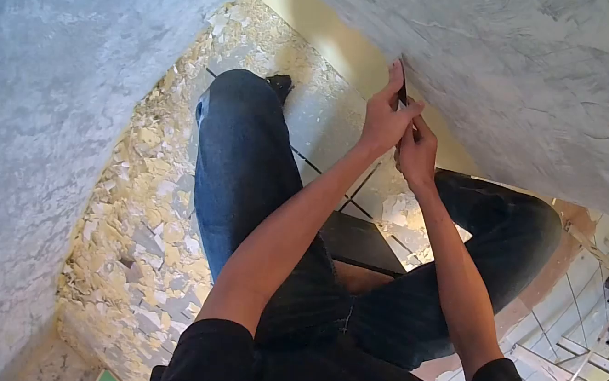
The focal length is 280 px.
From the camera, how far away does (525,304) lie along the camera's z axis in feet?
3.061

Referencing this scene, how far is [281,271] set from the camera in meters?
0.331

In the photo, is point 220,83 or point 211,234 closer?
point 220,83

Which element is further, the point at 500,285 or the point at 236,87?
the point at 500,285

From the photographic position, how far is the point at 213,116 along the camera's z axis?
1.009 ft

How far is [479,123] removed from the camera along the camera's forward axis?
1.144 feet

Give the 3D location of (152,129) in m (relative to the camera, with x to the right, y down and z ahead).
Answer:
(-0.504, -0.193, 0.815)

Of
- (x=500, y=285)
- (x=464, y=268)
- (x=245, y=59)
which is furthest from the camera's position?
(x=245, y=59)

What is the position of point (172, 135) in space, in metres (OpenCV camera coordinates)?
(-0.435, -0.173, 0.838)

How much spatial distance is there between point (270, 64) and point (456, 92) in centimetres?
61.6

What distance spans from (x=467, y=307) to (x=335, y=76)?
714 millimetres

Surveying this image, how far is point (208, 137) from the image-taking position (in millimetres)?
316

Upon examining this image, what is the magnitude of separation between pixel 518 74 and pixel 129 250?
120.4 centimetres

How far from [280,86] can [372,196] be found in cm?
44.7

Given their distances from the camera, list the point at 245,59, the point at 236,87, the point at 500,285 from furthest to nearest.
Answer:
1. the point at 245,59
2. the point at 500,285
3. the point at 236,87

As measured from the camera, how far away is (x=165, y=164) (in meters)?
0.866

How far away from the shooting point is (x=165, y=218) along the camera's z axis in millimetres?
904

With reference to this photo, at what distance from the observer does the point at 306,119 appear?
0.828 metres

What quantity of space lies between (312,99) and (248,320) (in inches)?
26.90

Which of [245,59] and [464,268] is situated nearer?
[464,268]

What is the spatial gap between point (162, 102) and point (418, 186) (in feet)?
2.606

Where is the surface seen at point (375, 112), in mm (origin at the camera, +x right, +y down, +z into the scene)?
(100, -113, 387)

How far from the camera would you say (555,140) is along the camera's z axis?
8.48 inches
